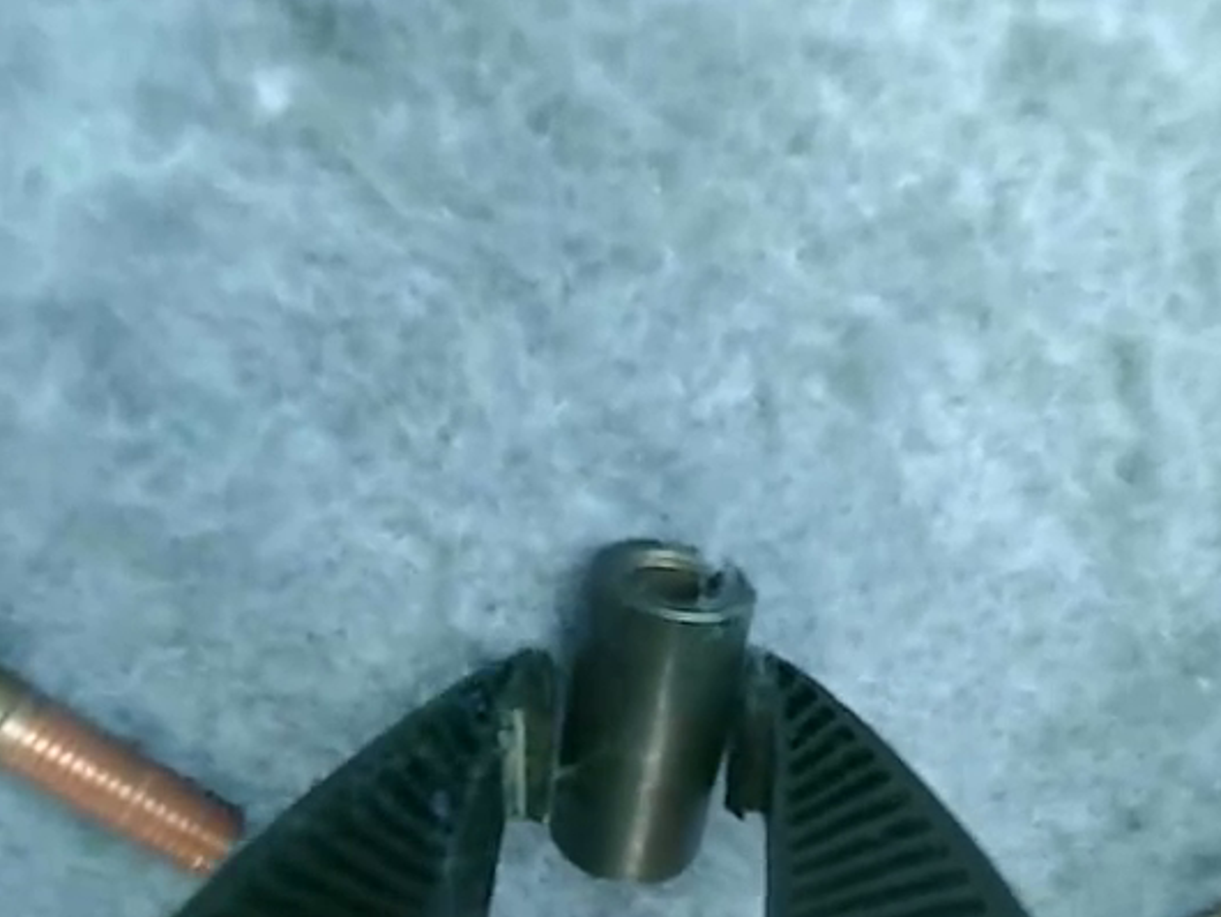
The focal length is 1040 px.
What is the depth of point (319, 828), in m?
0.093
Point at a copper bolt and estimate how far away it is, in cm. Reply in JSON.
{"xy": [42, 749], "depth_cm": 11.7}
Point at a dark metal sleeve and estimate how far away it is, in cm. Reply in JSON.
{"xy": [650, 678], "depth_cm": 10.5}
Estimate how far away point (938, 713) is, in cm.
12.2
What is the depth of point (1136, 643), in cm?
11.8
